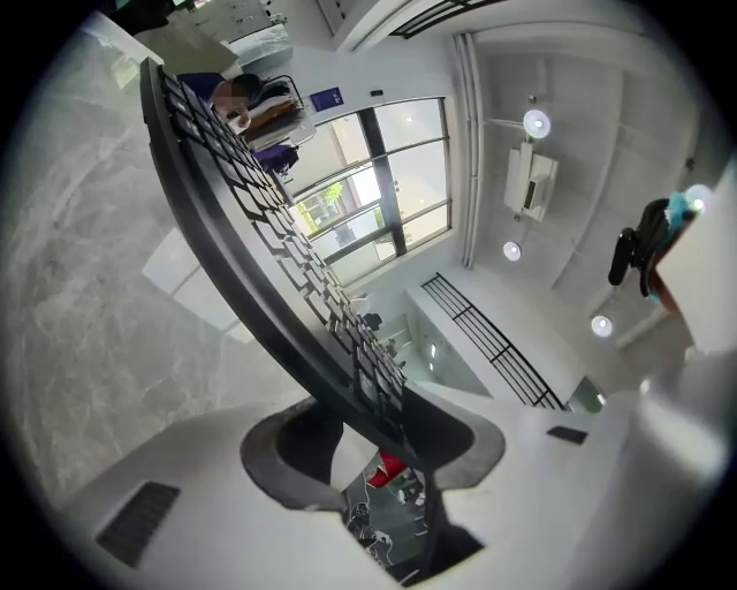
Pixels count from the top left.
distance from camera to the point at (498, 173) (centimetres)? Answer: Depth: 286cm.
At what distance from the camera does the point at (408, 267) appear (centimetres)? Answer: Its depth is about 443cm.
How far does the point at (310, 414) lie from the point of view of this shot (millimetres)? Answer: That's 64mm.
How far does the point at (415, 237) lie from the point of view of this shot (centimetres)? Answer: It's about 450cm away.
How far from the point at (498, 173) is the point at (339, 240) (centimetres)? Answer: I'd say 390cm.
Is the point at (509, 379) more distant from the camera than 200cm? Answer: Yes
